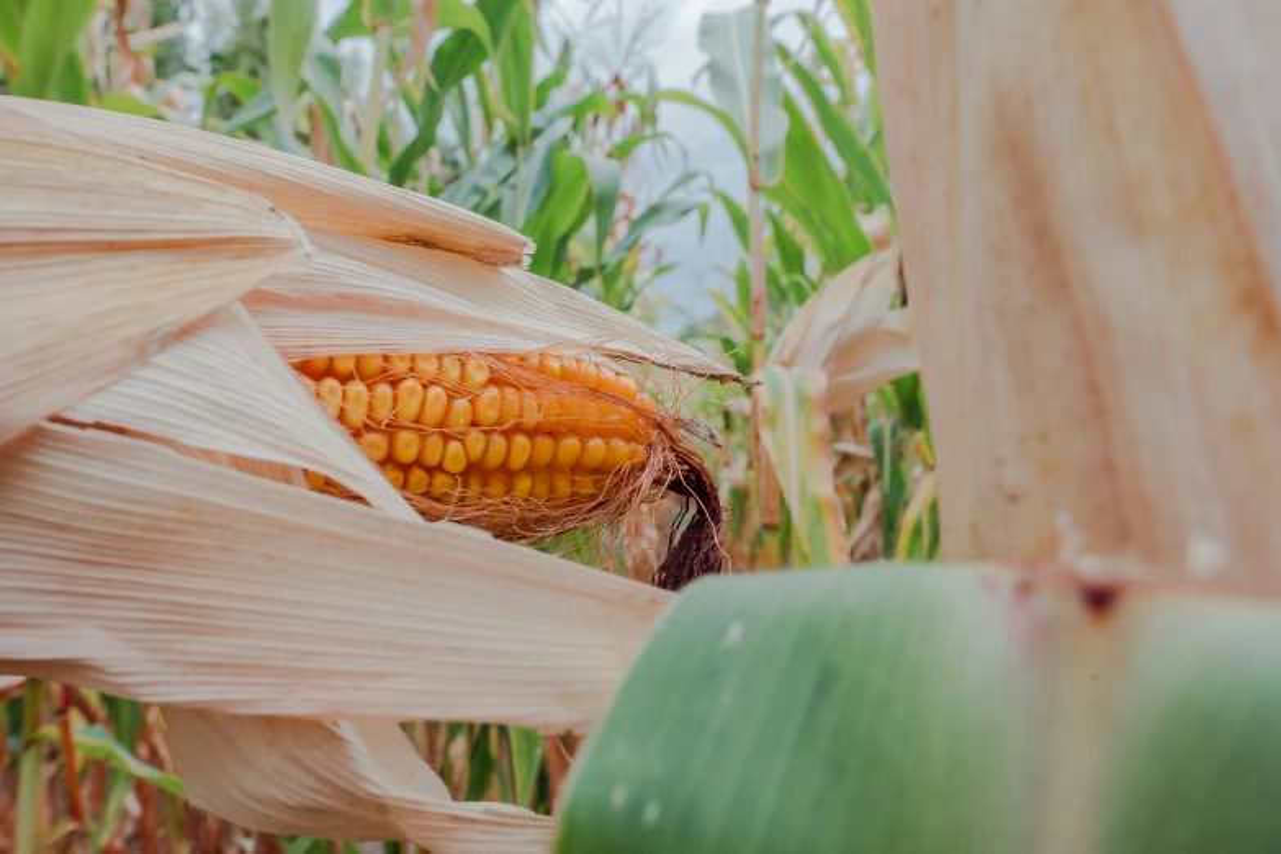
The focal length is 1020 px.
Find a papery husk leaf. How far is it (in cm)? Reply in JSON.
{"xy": [447, 308], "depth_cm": 26.9}
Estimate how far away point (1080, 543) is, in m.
0.138
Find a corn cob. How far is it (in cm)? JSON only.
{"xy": [486, 422], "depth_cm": 28.3}
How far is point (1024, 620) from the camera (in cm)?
12.6
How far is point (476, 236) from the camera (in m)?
0.272
